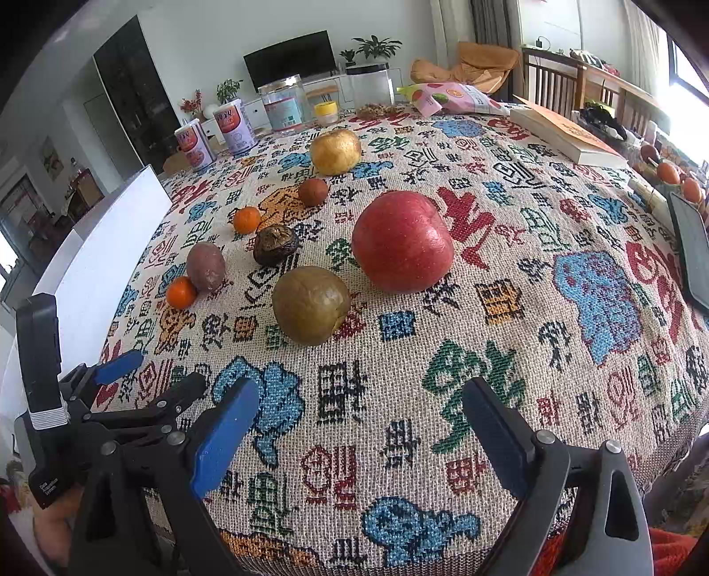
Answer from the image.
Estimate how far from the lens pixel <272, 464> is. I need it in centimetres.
13.7 centimetres.
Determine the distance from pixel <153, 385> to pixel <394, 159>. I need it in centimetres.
36.9 centimetres.
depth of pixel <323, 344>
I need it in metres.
0.180 metres.
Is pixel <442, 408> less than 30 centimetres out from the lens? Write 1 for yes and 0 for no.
1
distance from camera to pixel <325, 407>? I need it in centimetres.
15.4 centimetres.
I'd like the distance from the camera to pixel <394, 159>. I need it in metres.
0.314 metres.
